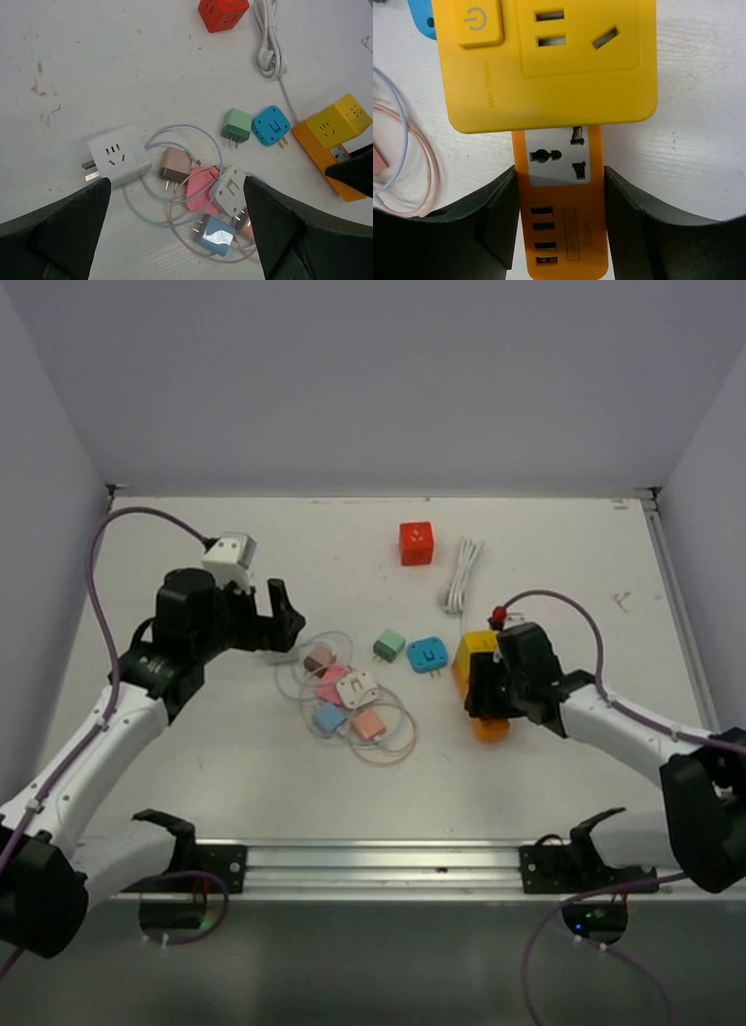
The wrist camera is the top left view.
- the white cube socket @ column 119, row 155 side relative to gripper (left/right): left
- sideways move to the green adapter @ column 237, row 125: 8.3cm right
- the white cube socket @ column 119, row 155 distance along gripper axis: 8.4cm
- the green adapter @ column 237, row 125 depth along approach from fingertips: 17.6cm
